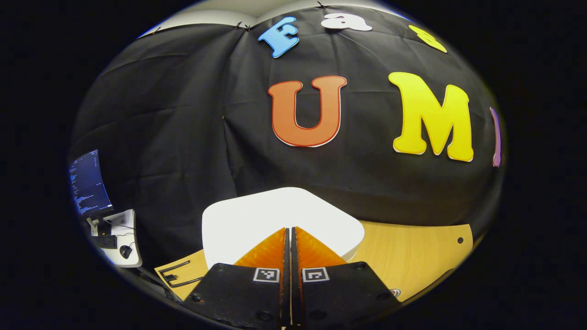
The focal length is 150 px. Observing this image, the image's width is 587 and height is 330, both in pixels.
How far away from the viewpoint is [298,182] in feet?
1.827

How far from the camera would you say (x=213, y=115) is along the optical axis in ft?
1.964

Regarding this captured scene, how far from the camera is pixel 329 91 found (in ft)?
1.335

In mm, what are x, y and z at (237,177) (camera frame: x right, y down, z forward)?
(-281, 50, 709)

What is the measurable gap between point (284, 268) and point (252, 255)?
2.8cm

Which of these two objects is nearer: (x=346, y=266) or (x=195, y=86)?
(x=346, y=266)

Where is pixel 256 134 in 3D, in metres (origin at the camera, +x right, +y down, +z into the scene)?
(-0.155, -0.161, 0.591)

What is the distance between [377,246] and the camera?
36.4 centimetres

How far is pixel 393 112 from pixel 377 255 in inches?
19.37

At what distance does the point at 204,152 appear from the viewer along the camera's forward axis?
0.611 metres

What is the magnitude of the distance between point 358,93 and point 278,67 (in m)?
0.367

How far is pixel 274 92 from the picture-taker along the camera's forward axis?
509 mm

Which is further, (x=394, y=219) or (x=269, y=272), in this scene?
(x=394, y=219)

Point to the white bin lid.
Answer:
[257, 215]

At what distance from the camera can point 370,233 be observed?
0.438 metres

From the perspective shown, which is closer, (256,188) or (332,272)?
(332,272)

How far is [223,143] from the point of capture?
667 millimetres

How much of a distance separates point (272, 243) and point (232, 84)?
78.1 cm
